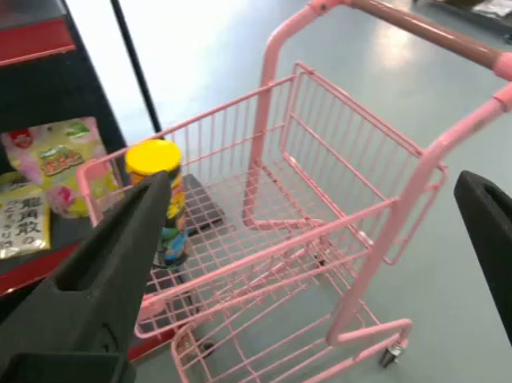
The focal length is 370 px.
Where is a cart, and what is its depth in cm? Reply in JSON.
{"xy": [265, 311], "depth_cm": 114.3}
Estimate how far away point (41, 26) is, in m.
0.51
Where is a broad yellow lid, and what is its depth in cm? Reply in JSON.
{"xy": [154, 156], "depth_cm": 47.9}
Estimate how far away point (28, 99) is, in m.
0.83
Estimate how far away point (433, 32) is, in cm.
53.8
